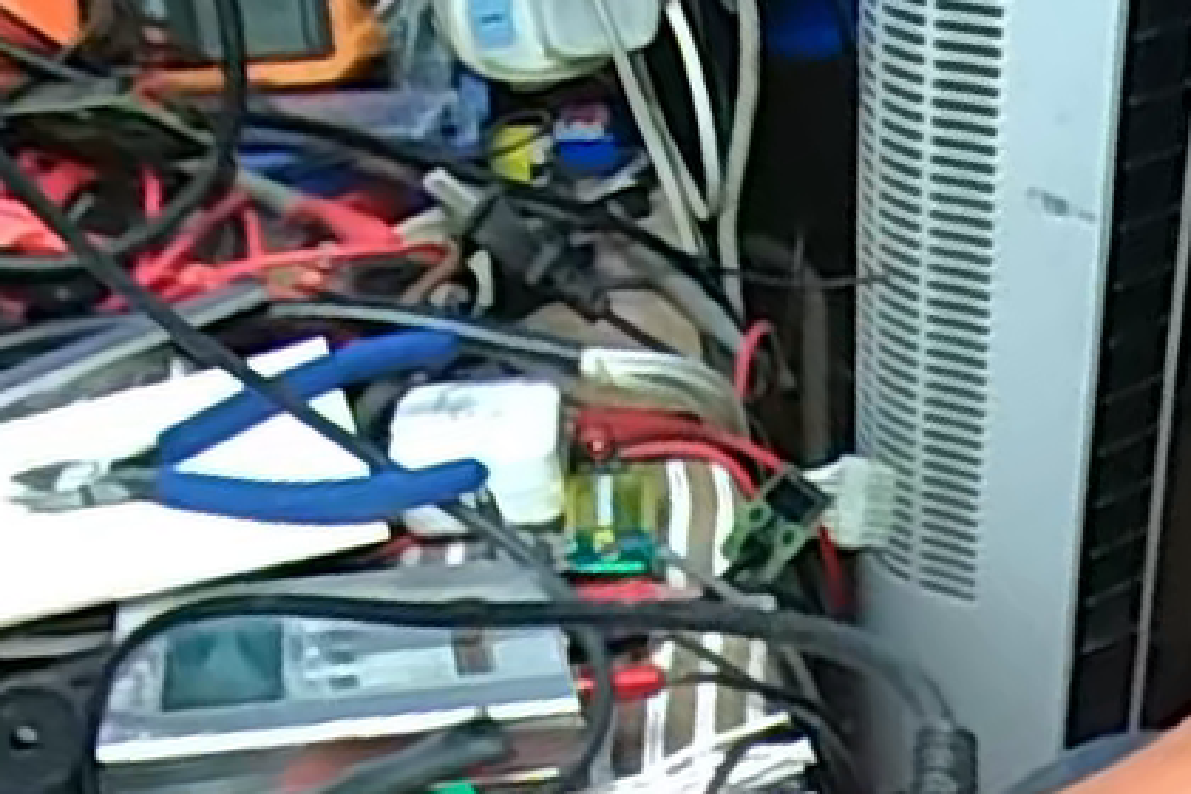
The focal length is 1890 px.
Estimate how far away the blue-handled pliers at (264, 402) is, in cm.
49.6
